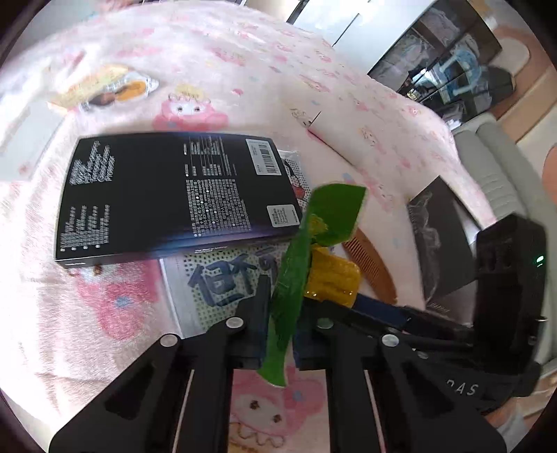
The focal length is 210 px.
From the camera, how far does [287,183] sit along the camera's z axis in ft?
0.593

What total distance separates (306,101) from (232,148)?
0.271 m

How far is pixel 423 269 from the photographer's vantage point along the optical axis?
0.981 ft

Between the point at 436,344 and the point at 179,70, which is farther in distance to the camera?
the point at 179,70

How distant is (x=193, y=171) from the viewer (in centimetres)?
14.2

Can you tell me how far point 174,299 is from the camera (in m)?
0.119

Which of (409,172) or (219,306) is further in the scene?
(409,172)

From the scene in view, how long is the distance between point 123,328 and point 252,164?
0.506ft

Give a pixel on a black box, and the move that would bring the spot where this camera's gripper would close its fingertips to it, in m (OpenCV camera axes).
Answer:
[174, 195], offset (-0.067, -0.055, -0.003)

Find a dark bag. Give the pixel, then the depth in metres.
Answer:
[442, 244], 0.279 metres

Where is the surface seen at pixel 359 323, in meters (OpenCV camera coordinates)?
(0.044, 0.051, 0.100)

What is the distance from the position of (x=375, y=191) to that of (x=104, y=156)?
0.349 meters

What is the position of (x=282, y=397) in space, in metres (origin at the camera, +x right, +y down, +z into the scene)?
(0.004, 0.123, 0.118)

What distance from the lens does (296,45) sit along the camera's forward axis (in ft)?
1.917

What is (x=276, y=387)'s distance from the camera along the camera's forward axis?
0.122 metres

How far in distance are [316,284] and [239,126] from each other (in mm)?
192

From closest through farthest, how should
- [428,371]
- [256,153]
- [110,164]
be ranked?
[428,371], [110,164], [256,153]

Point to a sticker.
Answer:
(111,91)

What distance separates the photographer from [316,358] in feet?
0.206

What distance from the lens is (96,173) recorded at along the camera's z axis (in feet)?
0.337
